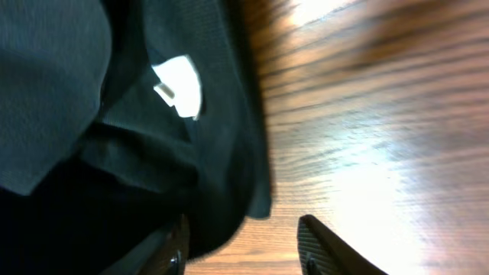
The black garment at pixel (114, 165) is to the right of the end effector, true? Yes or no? no
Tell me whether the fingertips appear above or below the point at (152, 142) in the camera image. below
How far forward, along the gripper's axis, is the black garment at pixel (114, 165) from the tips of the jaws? about 0.092 m
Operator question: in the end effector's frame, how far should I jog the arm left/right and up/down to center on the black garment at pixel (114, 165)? left by 0.099 m, then down by 0.029 m
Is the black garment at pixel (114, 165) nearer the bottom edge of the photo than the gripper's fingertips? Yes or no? no
